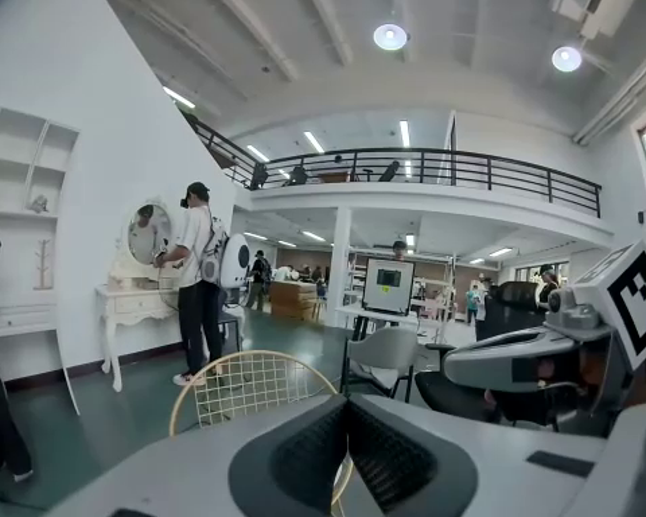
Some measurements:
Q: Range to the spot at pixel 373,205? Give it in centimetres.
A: 353.8 centimetres
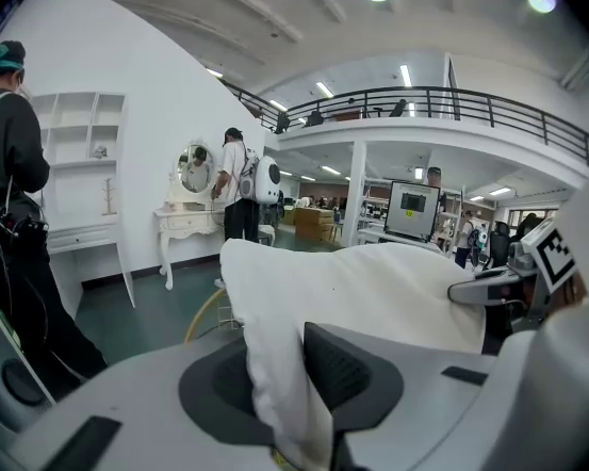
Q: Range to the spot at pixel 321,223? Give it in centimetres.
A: 381.7 centimetres
